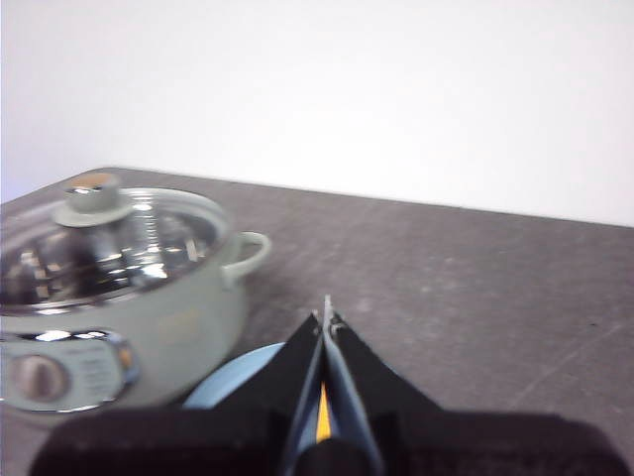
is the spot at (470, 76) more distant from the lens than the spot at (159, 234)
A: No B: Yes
B: Yes
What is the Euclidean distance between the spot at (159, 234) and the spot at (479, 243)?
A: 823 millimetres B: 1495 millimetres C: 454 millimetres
C: 454 millimetres
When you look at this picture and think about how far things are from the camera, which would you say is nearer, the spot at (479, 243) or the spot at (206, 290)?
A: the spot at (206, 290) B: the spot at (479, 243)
A: the spot at (206, 290)
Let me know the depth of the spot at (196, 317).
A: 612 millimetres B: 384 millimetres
B: 384 millimetres
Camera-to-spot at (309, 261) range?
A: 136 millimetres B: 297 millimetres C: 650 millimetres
C: 650 millimetres
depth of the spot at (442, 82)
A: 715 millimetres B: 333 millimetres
A: 715 millimetres
